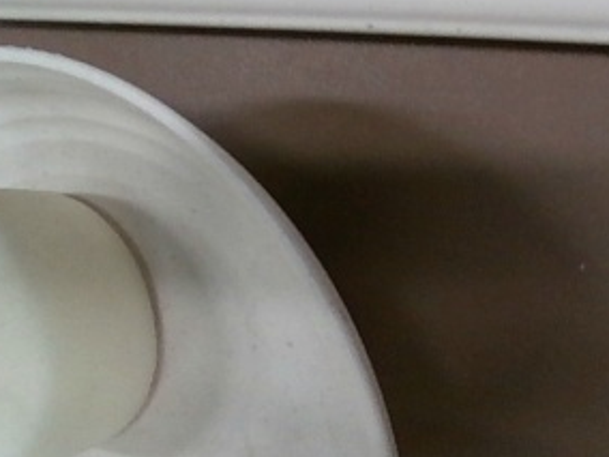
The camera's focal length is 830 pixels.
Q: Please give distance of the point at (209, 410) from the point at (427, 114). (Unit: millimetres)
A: 92
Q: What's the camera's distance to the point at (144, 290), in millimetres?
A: 212
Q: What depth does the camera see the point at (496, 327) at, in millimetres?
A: 208
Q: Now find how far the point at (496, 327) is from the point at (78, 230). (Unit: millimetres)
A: 103
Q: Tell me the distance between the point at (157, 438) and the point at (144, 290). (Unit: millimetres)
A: 40
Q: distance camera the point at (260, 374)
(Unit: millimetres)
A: 199
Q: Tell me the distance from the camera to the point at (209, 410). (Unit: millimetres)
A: 210
